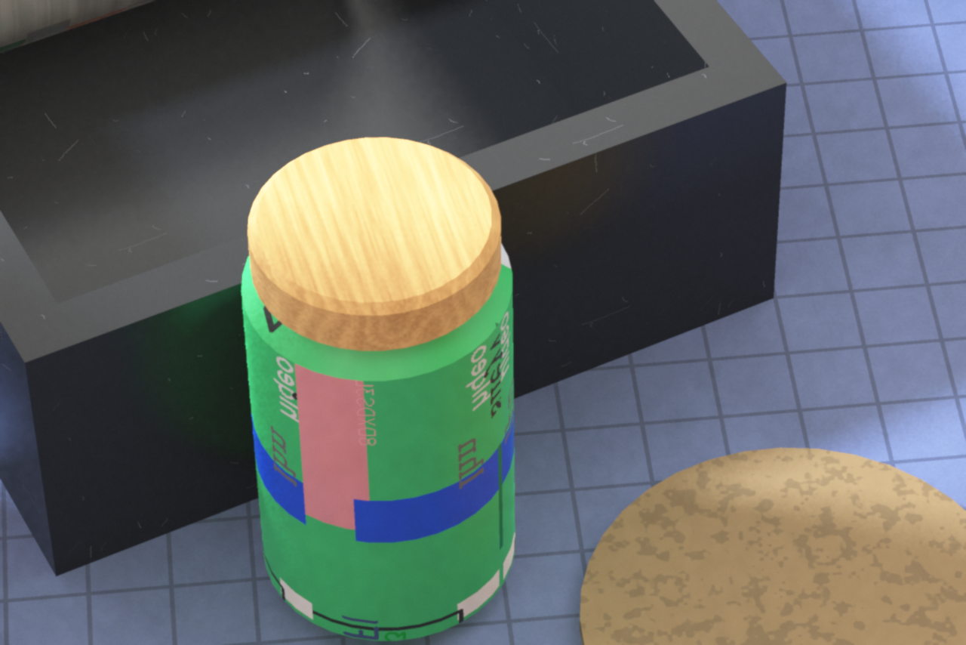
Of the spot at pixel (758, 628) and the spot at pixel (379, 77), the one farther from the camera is the spot at pixel (379, 77).
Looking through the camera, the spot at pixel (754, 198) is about 94 cm away.
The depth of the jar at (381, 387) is 82 cm.
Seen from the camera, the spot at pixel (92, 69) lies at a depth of 103 cm.
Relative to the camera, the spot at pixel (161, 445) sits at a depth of 90 cm.
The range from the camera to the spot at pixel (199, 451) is 90 cm.
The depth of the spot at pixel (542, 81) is 103 cm.
